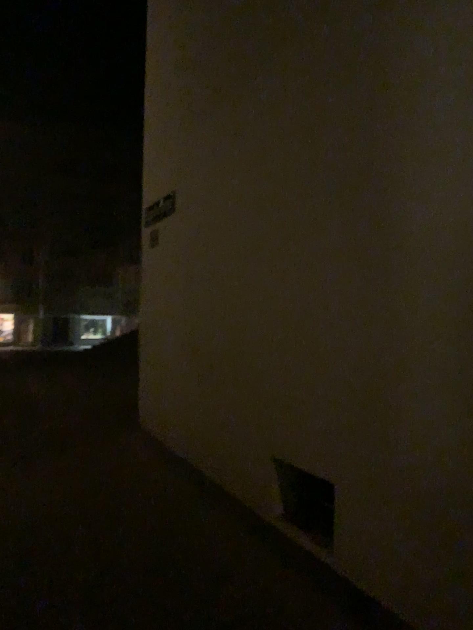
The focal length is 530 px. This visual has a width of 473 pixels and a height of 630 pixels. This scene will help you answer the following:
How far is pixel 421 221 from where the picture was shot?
2250 mm

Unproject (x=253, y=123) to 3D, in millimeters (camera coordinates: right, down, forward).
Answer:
(126, -1282, 3668)

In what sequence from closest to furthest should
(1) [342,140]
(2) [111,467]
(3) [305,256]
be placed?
(1) [342,140] < (3) [305,256] < (2) [111,467]

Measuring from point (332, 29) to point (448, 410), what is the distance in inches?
81.3

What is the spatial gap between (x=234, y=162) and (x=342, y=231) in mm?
1489

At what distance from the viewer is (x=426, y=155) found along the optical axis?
223 cm

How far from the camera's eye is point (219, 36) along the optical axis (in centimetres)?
422

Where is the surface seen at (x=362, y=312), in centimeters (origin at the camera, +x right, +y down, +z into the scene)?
(62, 2, 259)

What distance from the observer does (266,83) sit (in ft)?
11.5

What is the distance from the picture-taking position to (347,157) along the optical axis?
8.90 feet

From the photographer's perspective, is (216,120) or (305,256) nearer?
(305,256)

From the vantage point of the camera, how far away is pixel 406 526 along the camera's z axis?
7.44ft

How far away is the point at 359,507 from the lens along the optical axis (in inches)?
100

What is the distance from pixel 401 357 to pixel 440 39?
1.33 m

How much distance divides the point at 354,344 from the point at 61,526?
2.30 meters

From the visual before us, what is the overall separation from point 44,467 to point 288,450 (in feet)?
8.35

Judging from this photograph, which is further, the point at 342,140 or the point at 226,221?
the point at 226,221

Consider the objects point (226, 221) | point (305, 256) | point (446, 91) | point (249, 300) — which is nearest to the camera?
point (446, 91)

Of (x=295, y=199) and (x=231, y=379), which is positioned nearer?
(x=295, y=199)

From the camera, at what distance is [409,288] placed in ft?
7.56

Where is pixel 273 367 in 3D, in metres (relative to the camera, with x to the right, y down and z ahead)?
(0.24, 0.37, 3.34)

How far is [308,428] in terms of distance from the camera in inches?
118

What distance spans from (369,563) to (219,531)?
1.25 m
